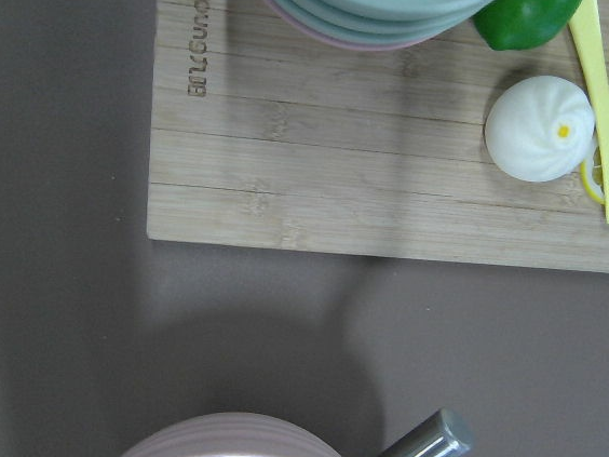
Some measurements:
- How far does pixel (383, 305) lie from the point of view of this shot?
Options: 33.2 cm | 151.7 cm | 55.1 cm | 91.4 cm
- 33.2 cm
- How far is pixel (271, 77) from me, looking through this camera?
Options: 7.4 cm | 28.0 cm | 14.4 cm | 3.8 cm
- 28.0 cm
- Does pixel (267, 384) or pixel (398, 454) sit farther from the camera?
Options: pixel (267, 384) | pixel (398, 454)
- pixel (267, 384)
